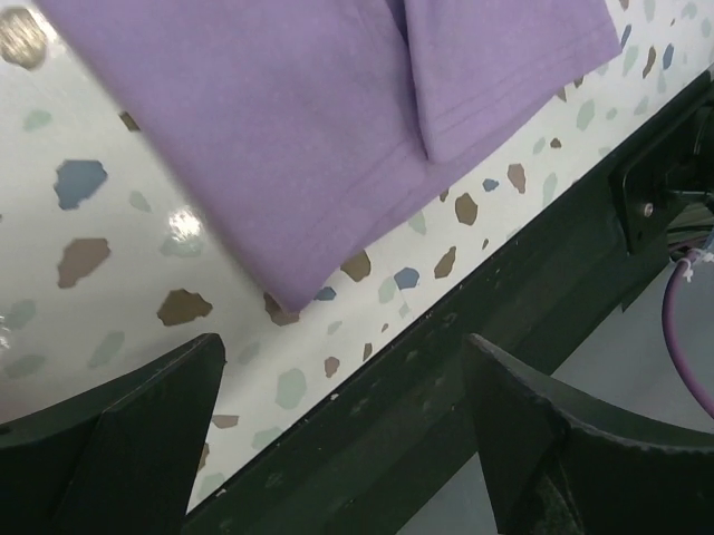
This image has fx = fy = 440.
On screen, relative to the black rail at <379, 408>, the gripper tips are higher.
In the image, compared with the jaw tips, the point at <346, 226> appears higher.
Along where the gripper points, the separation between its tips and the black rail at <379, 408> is 1.9 centimetres.
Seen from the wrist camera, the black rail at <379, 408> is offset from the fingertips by 1.7 centimetres to the right.
